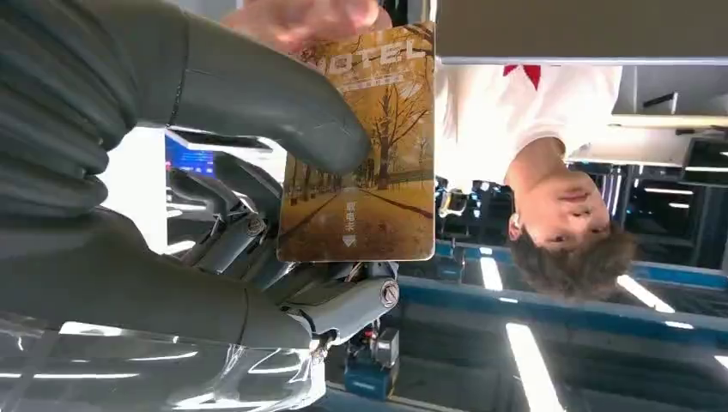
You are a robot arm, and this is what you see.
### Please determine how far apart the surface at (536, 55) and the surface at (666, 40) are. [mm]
48 mm

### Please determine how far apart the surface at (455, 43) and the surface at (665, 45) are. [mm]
81 mm

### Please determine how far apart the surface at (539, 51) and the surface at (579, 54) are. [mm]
15 mm

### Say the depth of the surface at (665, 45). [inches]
About 5.7 in from the camera.

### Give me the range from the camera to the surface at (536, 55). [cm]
It's roughly 15.4 cm from the lens.

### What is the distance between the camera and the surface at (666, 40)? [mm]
145 mm, roughly.

